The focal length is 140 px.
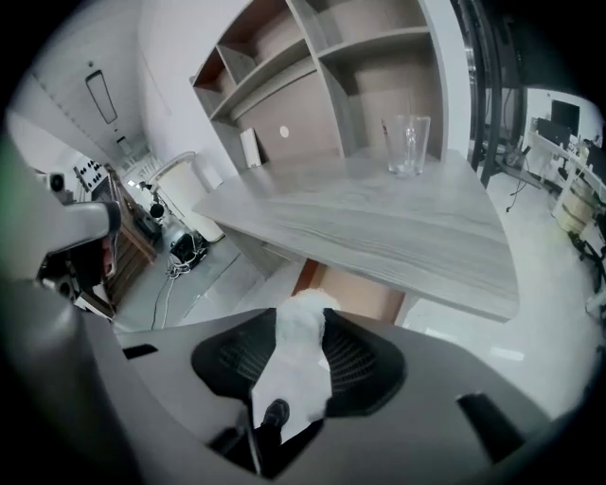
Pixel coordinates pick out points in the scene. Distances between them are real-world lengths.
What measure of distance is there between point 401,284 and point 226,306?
44.05 inches

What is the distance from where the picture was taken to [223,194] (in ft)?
1.752

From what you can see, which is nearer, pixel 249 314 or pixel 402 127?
pixel 249 314

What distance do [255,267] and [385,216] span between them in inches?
39.13

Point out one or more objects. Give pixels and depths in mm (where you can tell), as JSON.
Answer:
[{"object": "clear glass", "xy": [406, 145]}, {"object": "grey wooden desk", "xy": [379, 228], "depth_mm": 158}]

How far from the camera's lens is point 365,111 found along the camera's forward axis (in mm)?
326

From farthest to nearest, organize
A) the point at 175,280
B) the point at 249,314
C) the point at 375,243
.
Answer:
the point at 175,280 → the point at 375,243 → the point at 249,314

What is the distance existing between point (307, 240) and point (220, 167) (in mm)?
1341

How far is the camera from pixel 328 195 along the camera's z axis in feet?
0.810

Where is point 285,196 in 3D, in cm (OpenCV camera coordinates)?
(-4.0, -9.2, 30.1)

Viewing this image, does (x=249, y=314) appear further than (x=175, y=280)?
No

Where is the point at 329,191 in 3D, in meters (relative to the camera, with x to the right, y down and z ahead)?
(0.049, -0.087, 0.255)

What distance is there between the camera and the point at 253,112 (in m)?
0.521

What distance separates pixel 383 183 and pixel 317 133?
408mm

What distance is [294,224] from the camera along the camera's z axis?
0.715 feet

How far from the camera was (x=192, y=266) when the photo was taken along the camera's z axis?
102.9cm

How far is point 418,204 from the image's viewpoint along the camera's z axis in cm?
16.3

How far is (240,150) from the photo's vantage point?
0.701 meters
